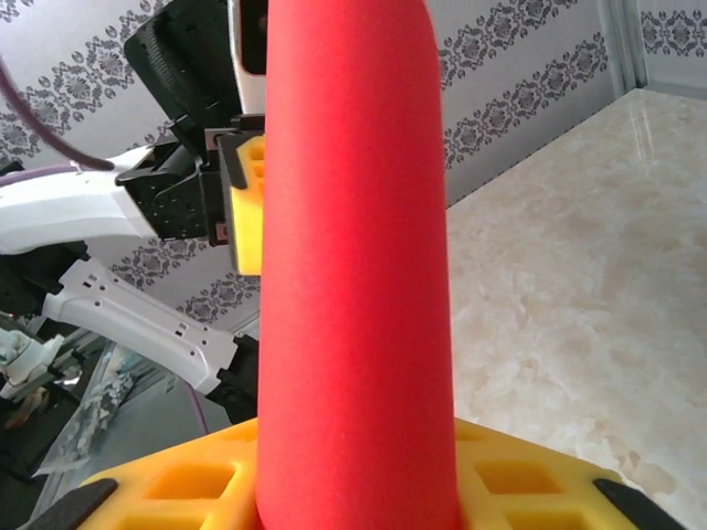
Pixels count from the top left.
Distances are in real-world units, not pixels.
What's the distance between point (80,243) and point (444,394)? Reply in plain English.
49.9 cm or so.

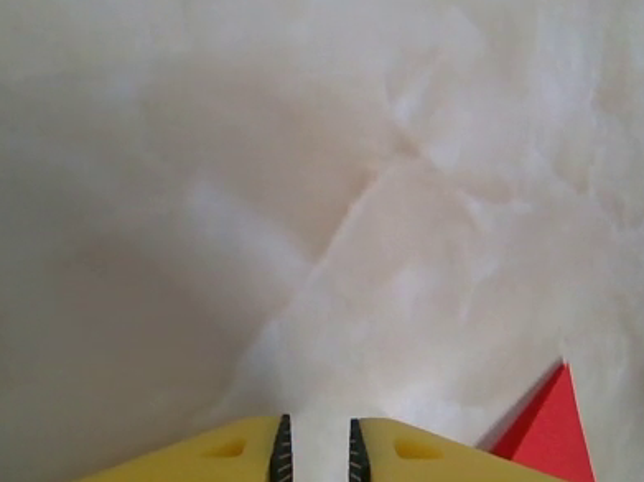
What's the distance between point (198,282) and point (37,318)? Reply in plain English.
2.2 cm or so.

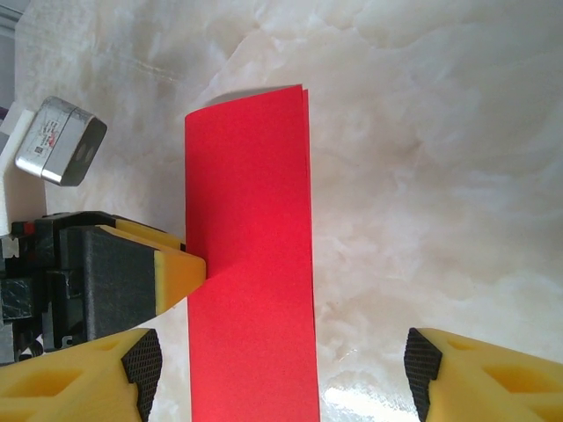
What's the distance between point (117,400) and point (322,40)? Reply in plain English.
17.7 cm or so.

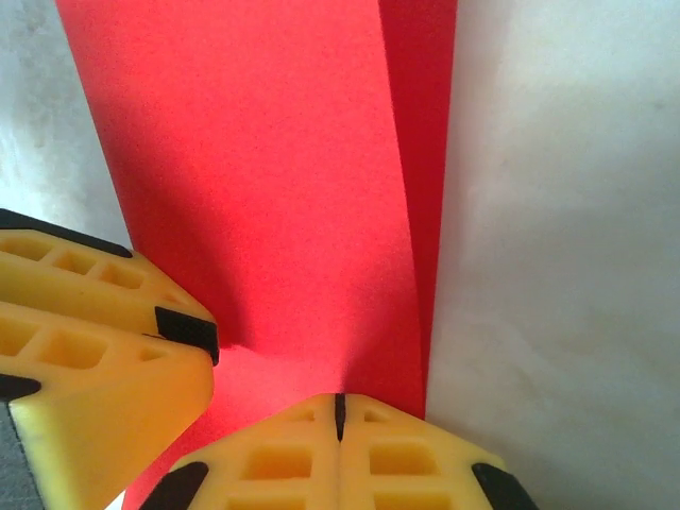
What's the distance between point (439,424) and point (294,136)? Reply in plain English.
6.5 cm or so.

